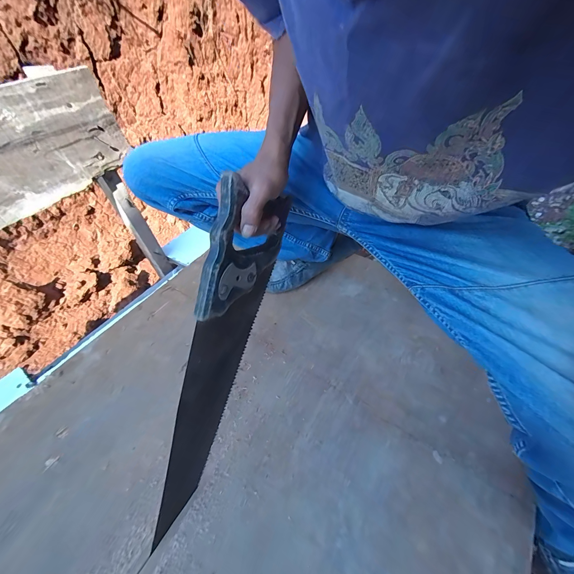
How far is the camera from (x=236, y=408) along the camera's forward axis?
1.539 feet

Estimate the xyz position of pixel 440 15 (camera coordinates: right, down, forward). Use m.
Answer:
(0.070, -0.124, 0.121)

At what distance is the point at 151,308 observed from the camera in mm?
640

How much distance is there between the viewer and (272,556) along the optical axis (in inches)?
13.64

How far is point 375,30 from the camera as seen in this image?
0.466ft

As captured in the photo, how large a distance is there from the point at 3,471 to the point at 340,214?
2.248 feet

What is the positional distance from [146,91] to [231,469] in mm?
1796

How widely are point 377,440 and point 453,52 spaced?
1.545ft

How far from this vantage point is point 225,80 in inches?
60.73

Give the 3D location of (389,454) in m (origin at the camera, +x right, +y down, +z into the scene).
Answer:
(0.159, 0.262, 0.412)

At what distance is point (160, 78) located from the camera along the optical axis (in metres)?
1.40

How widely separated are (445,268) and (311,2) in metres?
0.27

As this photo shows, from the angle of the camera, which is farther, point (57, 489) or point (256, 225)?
point (57, 489)

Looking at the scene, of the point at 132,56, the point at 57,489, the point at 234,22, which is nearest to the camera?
the point at 57,489

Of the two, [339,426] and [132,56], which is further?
[132,56]

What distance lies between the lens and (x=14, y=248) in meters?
1.34

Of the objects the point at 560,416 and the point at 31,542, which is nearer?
the point at 560,416

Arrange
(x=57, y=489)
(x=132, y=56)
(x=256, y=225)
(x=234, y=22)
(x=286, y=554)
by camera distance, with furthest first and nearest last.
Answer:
(x=234, y=22)
(x=132, y=56)
(x=57, y=489)
(x=286, y=554)
(x=256, y=225)

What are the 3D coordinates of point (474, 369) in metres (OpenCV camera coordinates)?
(0.343, 0.151, 0.484)

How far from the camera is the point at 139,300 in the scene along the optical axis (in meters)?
0.75

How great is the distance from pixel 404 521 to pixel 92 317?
1330 mm

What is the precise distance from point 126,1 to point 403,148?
181.6cm

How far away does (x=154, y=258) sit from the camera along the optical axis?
2.490 ft
